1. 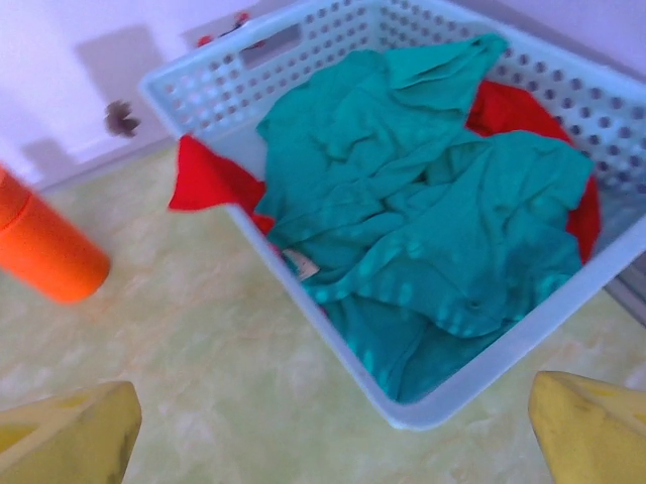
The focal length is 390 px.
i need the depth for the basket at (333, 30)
39.1 cm
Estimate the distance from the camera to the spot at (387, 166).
28.4 cm
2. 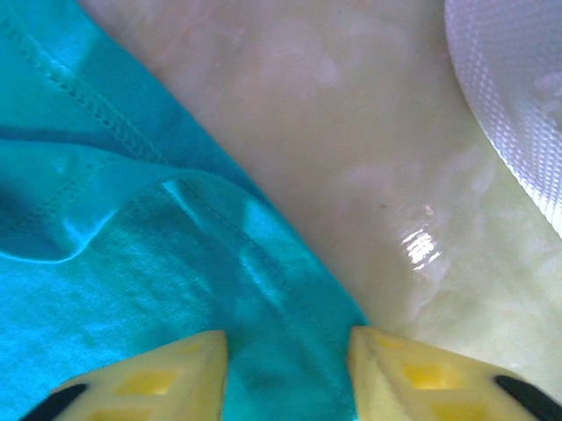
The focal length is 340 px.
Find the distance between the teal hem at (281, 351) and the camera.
9.1 cm
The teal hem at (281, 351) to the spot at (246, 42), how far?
7.8 cm
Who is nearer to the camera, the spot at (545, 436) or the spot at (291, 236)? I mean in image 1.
the spot at (545, 436)
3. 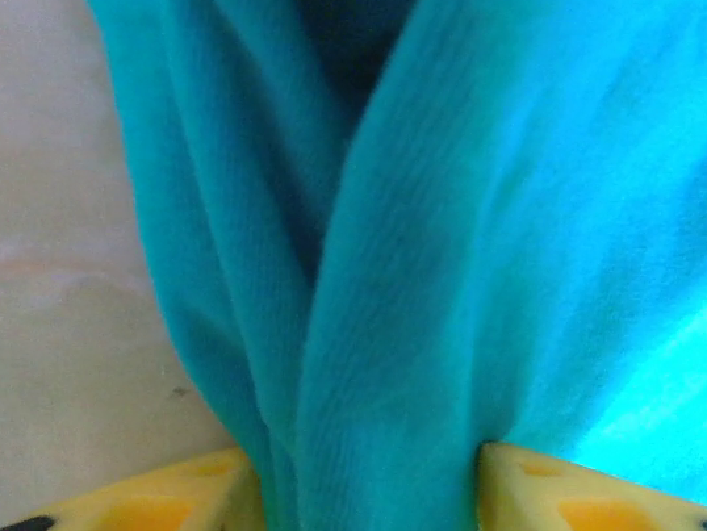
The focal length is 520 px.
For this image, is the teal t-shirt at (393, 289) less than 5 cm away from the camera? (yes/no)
no
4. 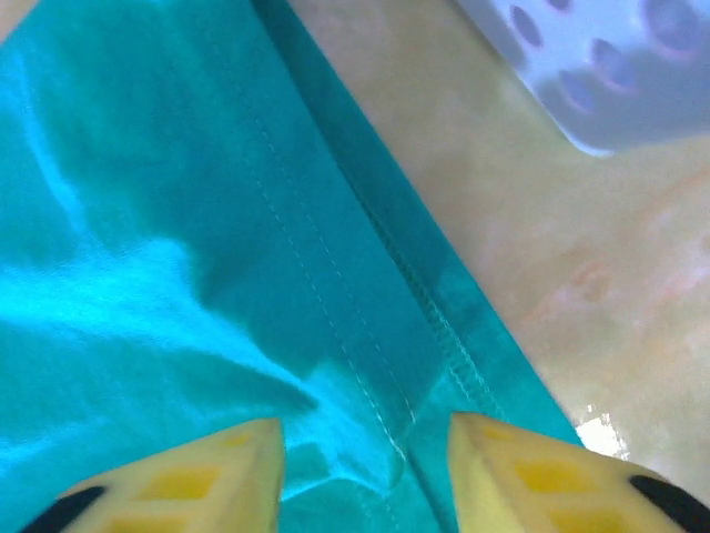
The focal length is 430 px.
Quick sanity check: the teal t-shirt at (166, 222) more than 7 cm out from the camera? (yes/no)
yes
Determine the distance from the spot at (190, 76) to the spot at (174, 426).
8.6 cm
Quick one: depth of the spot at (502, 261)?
10.6 cm
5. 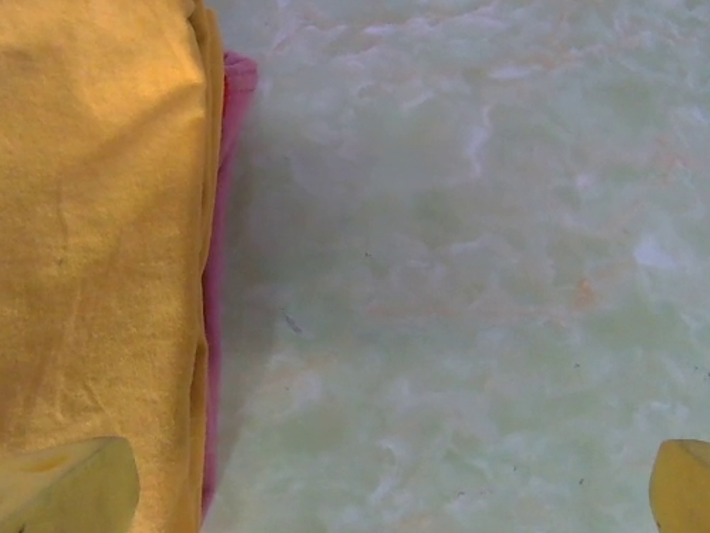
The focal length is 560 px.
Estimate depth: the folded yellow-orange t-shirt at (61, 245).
17.4 cm
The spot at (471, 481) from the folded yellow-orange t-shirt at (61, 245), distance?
17.1 cm
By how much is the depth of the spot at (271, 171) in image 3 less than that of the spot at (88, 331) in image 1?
22.5 cm
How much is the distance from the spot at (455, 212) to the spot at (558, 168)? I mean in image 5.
6.0 cm
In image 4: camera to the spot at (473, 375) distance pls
10.9 cm
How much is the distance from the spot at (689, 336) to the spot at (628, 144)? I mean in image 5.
10.1 cm
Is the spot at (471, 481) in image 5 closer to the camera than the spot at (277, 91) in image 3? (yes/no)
no
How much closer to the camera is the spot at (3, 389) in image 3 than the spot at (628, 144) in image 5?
21.0 cm
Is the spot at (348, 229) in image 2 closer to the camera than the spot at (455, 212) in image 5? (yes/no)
yes
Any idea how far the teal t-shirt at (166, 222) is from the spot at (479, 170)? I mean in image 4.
7.2 cm
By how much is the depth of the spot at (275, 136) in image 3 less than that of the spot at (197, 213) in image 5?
11.5 cm
